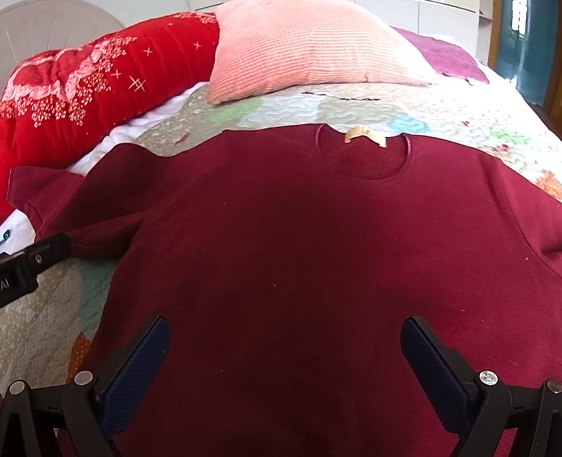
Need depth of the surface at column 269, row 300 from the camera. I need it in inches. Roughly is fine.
6 in or so.
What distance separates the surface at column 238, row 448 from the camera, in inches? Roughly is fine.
The surface at column 238, row 448 sits about 4 in away.
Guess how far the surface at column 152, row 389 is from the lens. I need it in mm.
128 mm.
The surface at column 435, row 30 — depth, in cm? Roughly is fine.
That's 125 cm.
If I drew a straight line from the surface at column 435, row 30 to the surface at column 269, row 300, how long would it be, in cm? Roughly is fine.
Somewhere around 200 cm.
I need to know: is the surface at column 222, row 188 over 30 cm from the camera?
no
